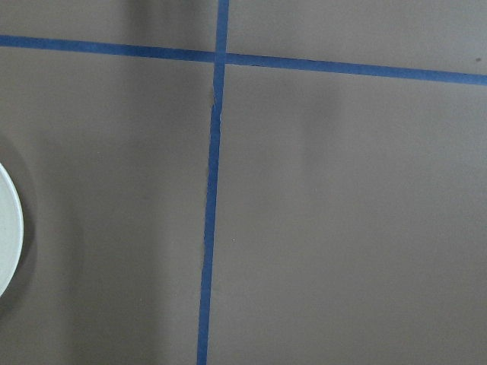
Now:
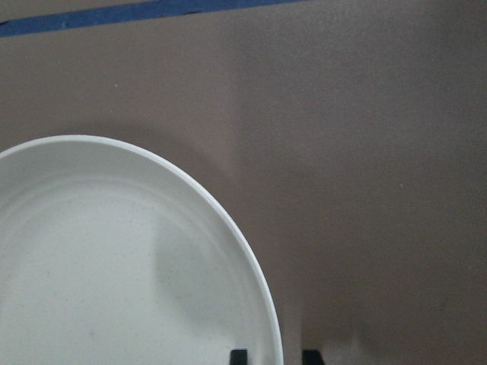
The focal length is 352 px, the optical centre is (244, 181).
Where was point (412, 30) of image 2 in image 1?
[110, 75]
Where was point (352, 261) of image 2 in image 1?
[74, 188]
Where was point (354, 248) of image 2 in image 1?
[75, 182]
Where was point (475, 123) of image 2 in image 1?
[136, 126]
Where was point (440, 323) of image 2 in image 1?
[113, 218]
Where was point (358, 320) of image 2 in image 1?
[75, 216]
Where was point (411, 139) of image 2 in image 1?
[106, 130]
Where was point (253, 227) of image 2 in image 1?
[23, 169]
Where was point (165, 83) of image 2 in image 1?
out of view
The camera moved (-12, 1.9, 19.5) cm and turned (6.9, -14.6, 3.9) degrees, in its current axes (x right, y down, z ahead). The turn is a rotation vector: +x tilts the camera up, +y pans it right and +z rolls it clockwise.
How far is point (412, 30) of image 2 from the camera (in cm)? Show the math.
In image 1: (110, 75)
Lens distortion: small
With the camera's turn undone = (110, 75) rotated by (-6.9, 14.6, -3.9) degrees = (203, 131)
Shift in x = 203 - 412 = -209 px
Pixels from centre = 203 - 244 = -41 px
Depth = (focal length * move right - pixels from centre * move ahead) / shift = (352 * (-12) - (-41) * 19.5) / (-209) = (-4224 - (-799.5)) / (-209) = -3424.5 / (-209) = 16.4 cm
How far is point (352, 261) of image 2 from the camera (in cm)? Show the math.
In image 1: (74, 188)
Lens distortion: small
With the camera's turn undone = (74, 188) rotated by (-6.9, 14.6, -3.9) degrees = (175, 236)
Shift in x = 175 - 352 = -177 px
Pixels from centre = 175 - 244 = -69 px
Depth = (focal length * move right - pixels from centre * move ahead) / shift = (352 * (-12) - (-69) * 19.5) / (-177) = (-4224 - (-1345.5)) / (-177) = -2878.5 / (-177) = 16.3 cm
